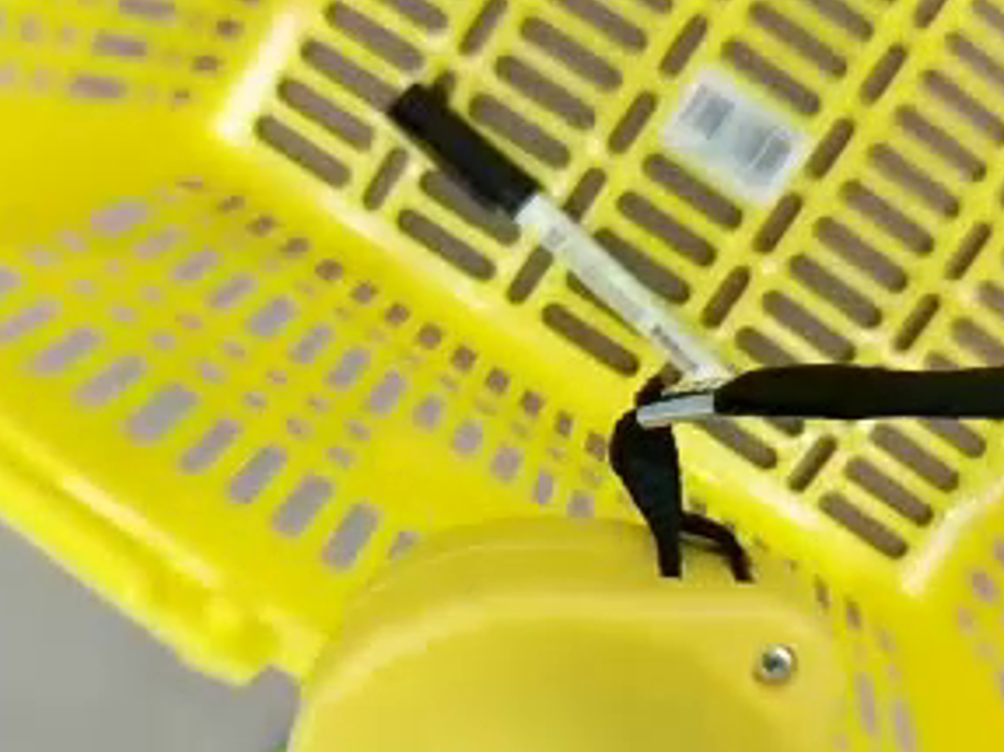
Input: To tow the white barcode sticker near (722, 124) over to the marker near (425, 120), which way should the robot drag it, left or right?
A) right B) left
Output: B
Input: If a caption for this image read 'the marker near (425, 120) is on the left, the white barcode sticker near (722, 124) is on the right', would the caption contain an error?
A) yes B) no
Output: B
